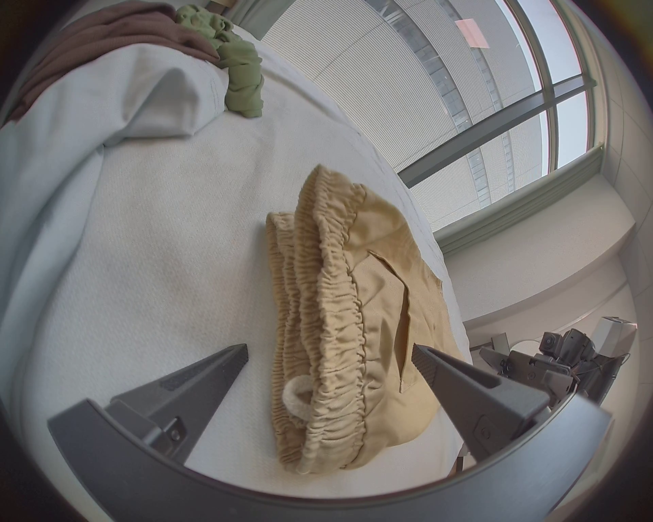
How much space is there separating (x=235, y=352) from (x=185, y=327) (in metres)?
0.026

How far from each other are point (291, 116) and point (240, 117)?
121mm

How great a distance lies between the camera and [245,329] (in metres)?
0.084

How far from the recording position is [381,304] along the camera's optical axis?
0.095 m

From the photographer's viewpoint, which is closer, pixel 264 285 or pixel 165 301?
pixel 165 301

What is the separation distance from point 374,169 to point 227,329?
1.790ft

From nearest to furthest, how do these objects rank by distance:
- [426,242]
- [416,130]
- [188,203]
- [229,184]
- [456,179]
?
[188,203] < [229,184] < [426,242] < [416,130] < [456,179]

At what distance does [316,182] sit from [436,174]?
5.053 feet

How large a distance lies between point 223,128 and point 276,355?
0.634 feet

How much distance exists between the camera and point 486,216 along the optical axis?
1301 mm

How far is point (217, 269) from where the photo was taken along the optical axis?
3.37 inches

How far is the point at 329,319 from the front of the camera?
6.9 centimetres

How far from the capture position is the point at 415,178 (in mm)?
1201

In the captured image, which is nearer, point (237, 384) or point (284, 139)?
point (237, 384)

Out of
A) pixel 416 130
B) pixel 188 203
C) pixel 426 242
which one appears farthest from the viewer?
pixel 416 130

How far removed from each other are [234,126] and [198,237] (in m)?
0.136

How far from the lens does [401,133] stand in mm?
1020

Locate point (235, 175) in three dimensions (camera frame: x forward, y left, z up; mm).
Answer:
(117, 69, 66)

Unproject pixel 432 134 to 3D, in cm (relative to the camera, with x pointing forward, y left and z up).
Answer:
(99.9, -77.6, 93.9)

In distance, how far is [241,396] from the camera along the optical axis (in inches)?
2.63

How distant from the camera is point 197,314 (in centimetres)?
7.0

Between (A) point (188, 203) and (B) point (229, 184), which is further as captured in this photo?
(B) point (229, 184)

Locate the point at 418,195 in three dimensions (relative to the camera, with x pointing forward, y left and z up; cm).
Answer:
(135.3, -78.3, 56.2)
